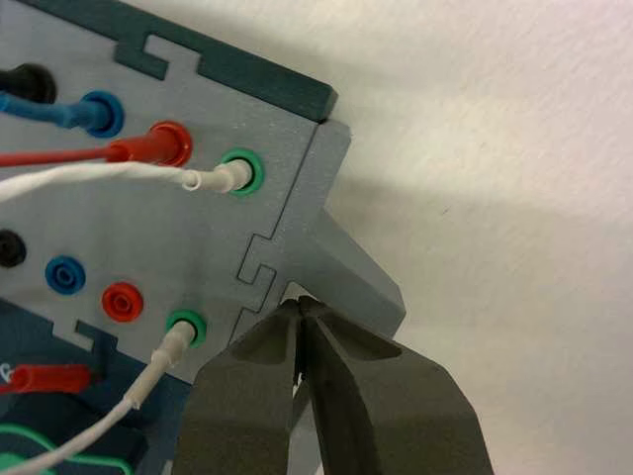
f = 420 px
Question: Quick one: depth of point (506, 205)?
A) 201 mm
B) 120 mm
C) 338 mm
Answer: A

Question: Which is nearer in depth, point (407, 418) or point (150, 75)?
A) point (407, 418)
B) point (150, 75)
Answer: A

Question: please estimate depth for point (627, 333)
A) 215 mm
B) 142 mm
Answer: A

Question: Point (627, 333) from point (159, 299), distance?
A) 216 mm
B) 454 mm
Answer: A

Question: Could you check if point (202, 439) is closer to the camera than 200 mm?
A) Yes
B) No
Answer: A

